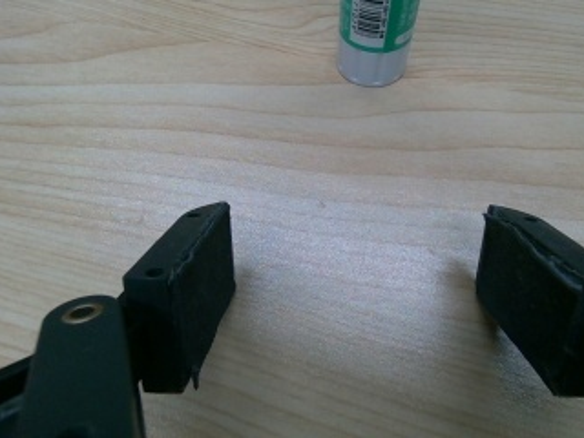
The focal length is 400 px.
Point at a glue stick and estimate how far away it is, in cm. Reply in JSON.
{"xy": [376, 20], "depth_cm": 11.8}
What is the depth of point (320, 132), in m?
0.131
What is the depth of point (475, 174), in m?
0.123
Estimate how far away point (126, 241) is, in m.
0.111
